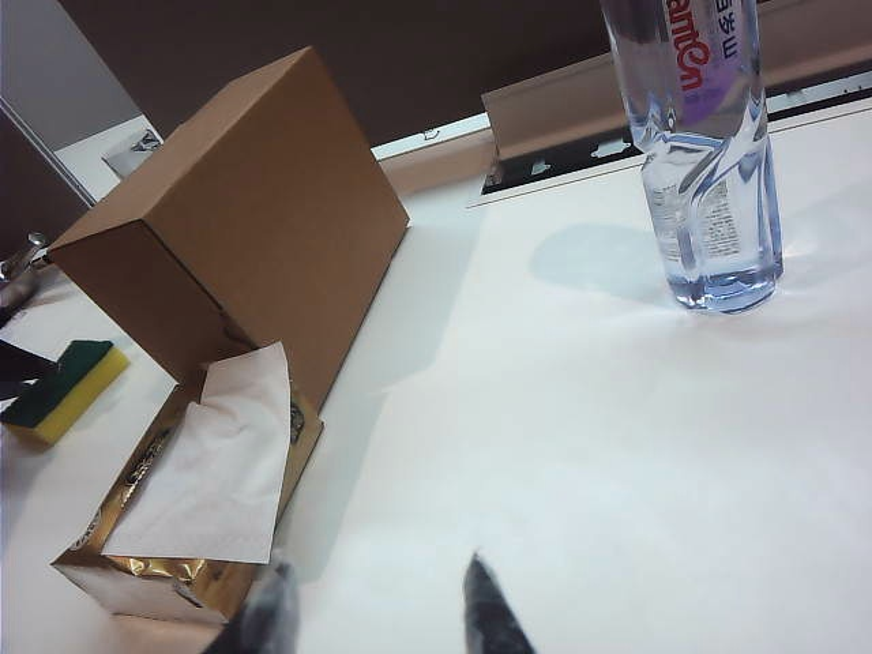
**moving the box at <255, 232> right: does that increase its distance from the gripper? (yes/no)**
No.

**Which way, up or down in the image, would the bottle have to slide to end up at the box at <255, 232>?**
Down.

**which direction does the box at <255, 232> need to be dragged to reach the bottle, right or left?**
Right.

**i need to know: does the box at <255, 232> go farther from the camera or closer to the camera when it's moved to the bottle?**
Closer.

